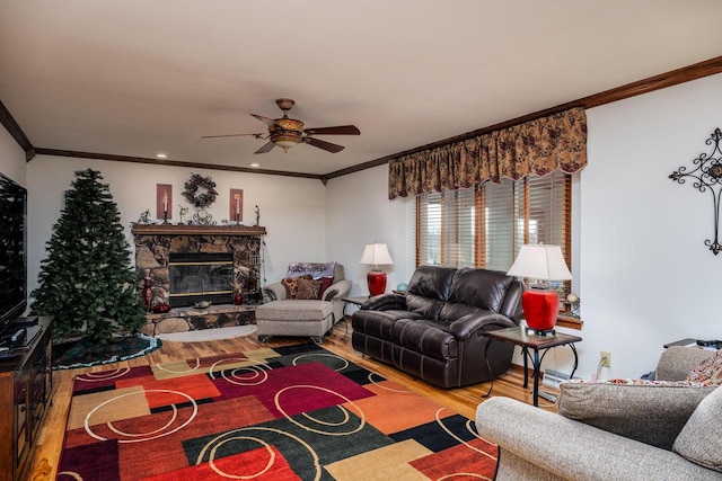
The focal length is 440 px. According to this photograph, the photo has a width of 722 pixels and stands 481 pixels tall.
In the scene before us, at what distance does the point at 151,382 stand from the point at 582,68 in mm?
4251

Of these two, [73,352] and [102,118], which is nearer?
[102,118]

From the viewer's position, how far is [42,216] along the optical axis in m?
5.65

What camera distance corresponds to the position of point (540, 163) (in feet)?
13.0

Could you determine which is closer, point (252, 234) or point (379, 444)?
point (379, 444)

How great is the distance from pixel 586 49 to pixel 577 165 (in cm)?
124

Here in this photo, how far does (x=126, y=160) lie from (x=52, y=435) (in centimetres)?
422

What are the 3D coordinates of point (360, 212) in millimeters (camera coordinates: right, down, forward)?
(-9, -432, 6797)

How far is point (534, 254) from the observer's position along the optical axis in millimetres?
3354

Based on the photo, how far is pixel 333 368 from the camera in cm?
434

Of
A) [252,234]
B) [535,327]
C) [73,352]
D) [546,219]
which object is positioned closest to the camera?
[535,327]

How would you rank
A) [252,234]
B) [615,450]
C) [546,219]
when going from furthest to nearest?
1. [252,234]
2. [546,219]
3. [615,450]

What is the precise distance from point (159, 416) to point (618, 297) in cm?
357

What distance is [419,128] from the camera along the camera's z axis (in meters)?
4.60

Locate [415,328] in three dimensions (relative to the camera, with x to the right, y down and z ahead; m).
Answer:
(0.50, 0.80, 4.01)

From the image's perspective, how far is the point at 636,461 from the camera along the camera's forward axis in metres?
1.28

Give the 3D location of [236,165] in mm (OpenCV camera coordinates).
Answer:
(-1903, -1154, 6770)

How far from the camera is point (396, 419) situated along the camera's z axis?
3.13 meters

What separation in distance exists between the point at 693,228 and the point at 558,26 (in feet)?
5.70

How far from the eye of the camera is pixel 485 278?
4199 millimetres

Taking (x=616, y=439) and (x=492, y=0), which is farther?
(x=492, y=0)

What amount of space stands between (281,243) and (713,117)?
5811 mm

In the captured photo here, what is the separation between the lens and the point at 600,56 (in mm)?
2805
